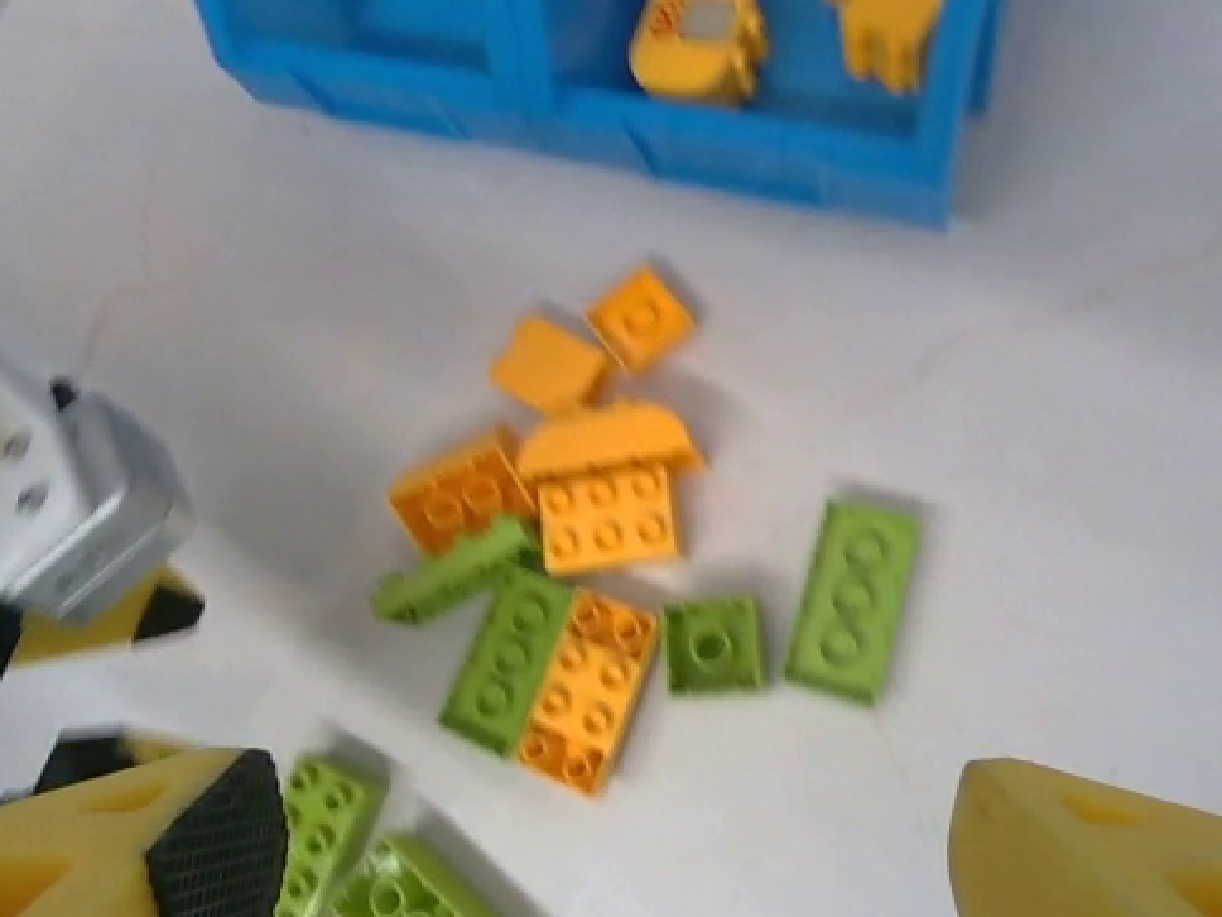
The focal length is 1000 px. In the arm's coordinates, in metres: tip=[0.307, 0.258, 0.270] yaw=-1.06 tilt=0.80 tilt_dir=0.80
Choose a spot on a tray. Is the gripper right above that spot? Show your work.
Tray: pixel (427, 79)
Spot straight below the gripper: (824, 763)
Error right in the image ~ -0.130 m
Error up in the image ~ 0.248 m
Image right, in the arm's axes = (cos(yaw), sin(yaw)) = (cos(-1.06), sin(-1.06)) = (0.489, -0.872)
Image up, in the arm's axes = (-sin(yaw), cos(yaw)) = (0.872, 0.489)
Move = error right * image right + error up * image up = -0.130 * (0.489, -0.872) + 0.248 * (0.872, 0.489) = (0.153, 0.235) m
Target = tip + move = (0.307, 0.258) + (0.153, 0.235) = (0.460, 0.493) m
Distance to move = sqrt(0.153**2 + 0.235**2) = 0.280 m
Lined up (within 0.02 m)? 0.280 >= 0.02, so no
